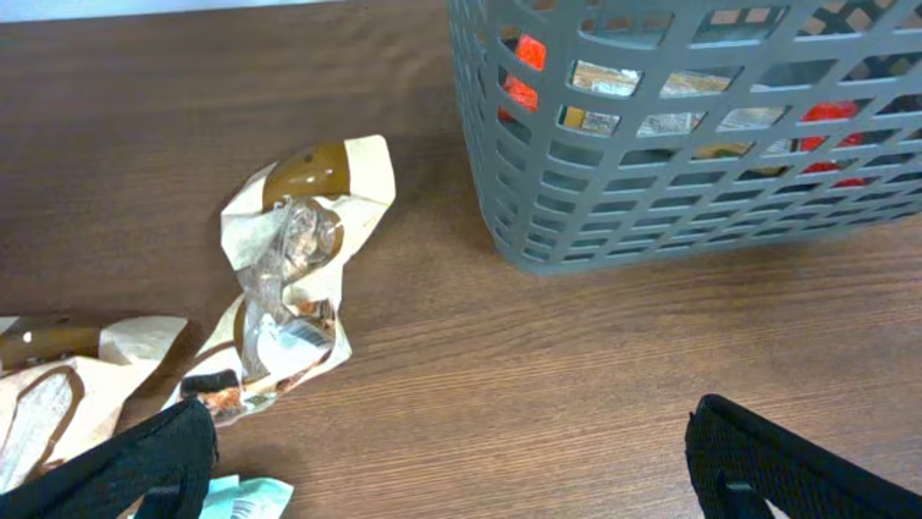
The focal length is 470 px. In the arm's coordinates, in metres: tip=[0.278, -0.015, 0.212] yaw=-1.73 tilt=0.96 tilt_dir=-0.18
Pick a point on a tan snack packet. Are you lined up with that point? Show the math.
Tan snack packet: at (306, 209)
Going straight down, the gripper lands at: (448, 488)
Offset right in the image ≈ -0.100 m
Offset up in the image ≈ 0.165 m
Image right, in the arm's axes = (cos(yaw), sin(yaw)) = (cos(-1.73), sin(-1.73)) = (-0.159, -0.987)
Image up, in the arm's axes = (-sin(yaw), cos(yaw)) = (0.987, -0.159)
Move = offset right · image right + offset up · image up = -0.100 · (-0.159, -0.987) + 0.165 · (0.987, -0.159) = (0.179, 0.072) m
Goal = tip + move = (0.278, -0.015) + (0.179, 0.072) = (0.457, 0.057) m
Distance to move = √(0.179² + 0.072²) = 0.193 m
Lined up (within 0.02 m)? 0.193 ≥ 0.02, so no
